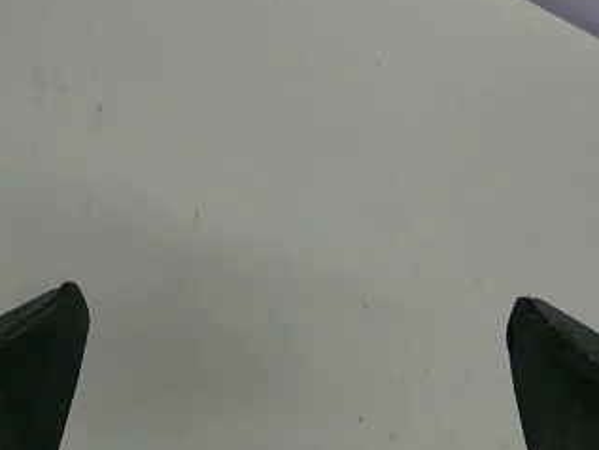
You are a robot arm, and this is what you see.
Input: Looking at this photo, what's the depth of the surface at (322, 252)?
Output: about 49.4 cm
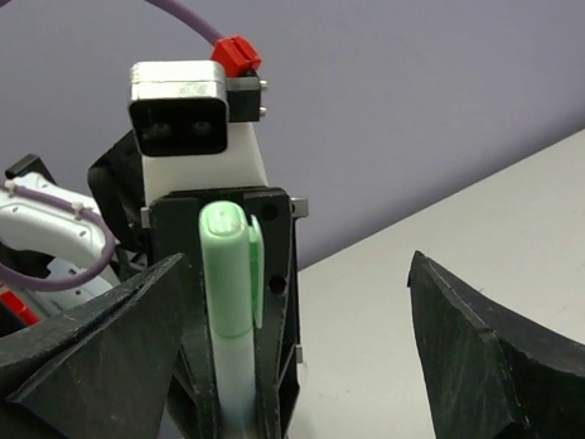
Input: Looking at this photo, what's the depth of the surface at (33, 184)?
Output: about 47.4 cm
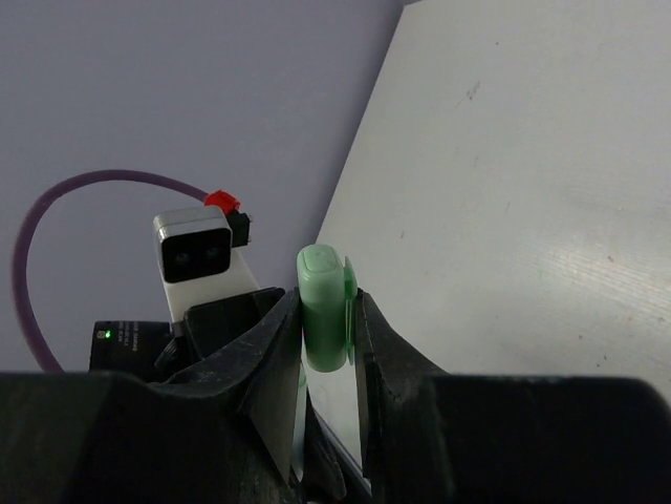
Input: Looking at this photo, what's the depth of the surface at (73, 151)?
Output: about 57.2 cm
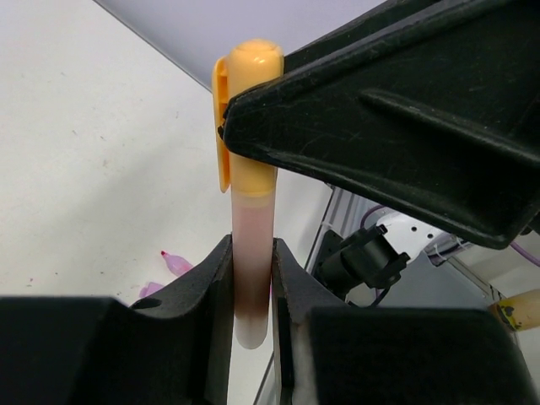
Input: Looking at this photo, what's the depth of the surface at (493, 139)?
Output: about 7.9 cm
